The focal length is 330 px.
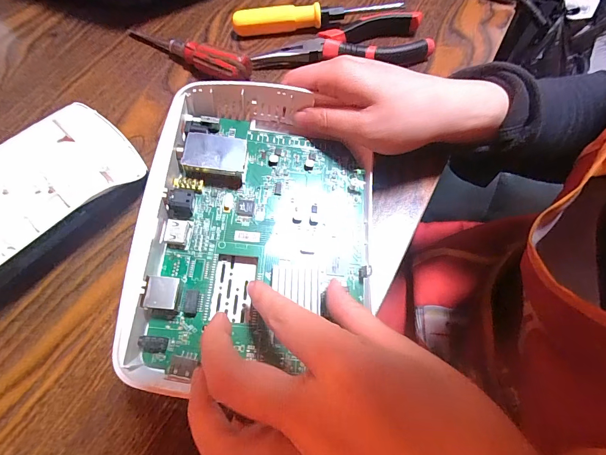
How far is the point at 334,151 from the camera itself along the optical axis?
0.234 m

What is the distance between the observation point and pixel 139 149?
0.884ft

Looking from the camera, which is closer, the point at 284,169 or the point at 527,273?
the point at 284,169

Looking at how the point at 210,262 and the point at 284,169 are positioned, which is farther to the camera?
the point at 284,169

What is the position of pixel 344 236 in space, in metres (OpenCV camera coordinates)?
(0.027, 0.006, 0.214)

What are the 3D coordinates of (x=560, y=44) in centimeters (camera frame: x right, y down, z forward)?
(73.4, -52.1, 95.5)

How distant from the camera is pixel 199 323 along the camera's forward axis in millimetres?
185

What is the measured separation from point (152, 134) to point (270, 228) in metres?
0.146

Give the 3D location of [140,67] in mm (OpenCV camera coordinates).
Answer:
(-149, -146, 307)

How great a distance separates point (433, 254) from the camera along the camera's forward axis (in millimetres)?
406

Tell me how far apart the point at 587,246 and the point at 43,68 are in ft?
1.576

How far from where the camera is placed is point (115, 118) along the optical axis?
0.282 m

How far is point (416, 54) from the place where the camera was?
291 mm

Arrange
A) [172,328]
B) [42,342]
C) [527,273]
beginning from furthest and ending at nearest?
[527,273]
[42,342]
[172,328]

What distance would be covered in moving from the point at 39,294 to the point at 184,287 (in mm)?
111

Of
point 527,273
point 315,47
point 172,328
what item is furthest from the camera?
point 315,47

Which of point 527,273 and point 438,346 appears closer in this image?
point 527,273

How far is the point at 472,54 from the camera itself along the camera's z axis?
29.8cm

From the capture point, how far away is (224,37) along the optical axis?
0.321m

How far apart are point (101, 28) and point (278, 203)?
282 millimetres

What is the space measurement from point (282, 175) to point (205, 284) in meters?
0.085

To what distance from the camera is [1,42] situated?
12.79 inches

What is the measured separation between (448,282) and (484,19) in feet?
0.886
